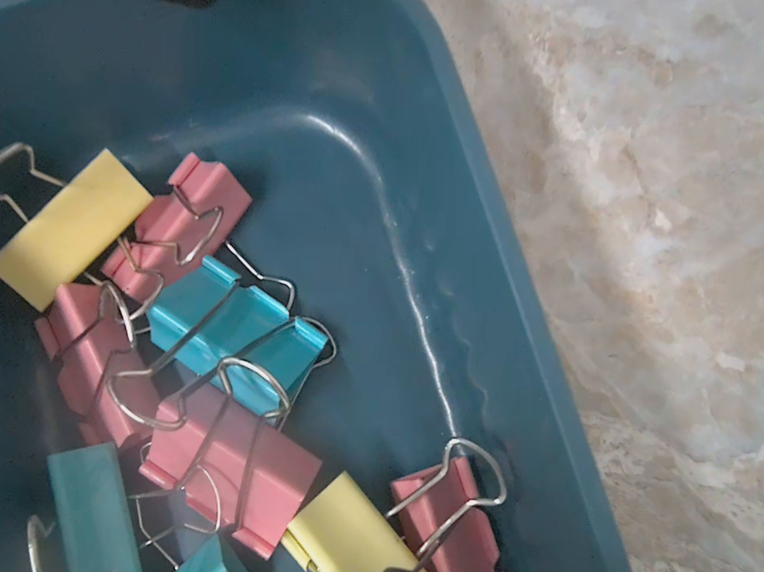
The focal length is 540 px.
Measured from the camera, the pink clip at column 187, row 221 is 18.3 cm away.
The real-world width of the pink clip at column 187, row 221 is close to 2.5 cm.
The span of the pink clip at column 187, row 221 along its longest direction is 5.2 cm.
The actual distance between the yellow clip at column 341, row 540 and the teal clip at column 86, row 471 is close to 8.5 cm.
